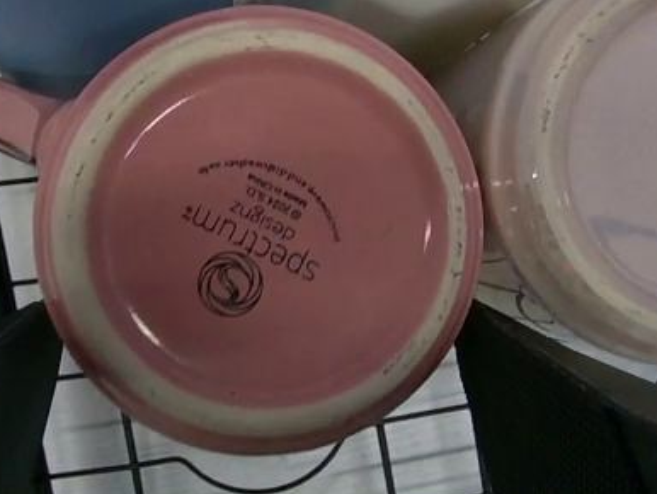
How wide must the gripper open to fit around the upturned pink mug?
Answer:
8 centimeters.
